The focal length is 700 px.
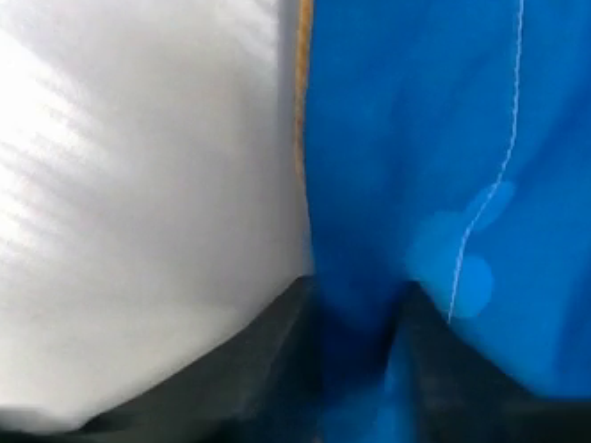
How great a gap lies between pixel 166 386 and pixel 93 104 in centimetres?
5.8

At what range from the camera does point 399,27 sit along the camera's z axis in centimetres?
11.9

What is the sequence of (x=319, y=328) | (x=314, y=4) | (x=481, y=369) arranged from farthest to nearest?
(x=319, y=328) > (x=314, y=4) > (x=481, y=369)

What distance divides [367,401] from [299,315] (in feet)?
0.114

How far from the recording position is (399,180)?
5.03 inches

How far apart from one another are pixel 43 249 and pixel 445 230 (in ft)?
0.247

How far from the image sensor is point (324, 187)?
0.414 feet

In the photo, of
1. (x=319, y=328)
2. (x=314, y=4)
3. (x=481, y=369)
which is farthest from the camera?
(x=319, y=328)

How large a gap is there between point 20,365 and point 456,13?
0.347 ft

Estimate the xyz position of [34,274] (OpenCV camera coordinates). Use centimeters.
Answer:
(-4.8, 1.0, 13.6)

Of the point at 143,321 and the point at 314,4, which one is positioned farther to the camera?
the point at 143,321

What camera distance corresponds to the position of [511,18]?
11.9 centimetres

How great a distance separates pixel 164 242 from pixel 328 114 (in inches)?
1.63

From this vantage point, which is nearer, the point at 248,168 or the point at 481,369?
the point at 481,369

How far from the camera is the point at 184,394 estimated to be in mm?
87

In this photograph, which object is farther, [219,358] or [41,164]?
[41,164]

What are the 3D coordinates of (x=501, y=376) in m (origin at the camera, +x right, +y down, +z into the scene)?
(0.027, 0.020, 0.089)

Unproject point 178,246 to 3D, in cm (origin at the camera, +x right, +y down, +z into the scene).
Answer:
(-2.2, 0.5, 13.9)

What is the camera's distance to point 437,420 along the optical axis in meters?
0.073

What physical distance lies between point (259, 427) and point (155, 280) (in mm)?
68

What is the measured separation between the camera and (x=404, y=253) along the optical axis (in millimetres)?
133

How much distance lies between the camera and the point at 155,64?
0.414ft

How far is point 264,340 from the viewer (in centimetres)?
10.7
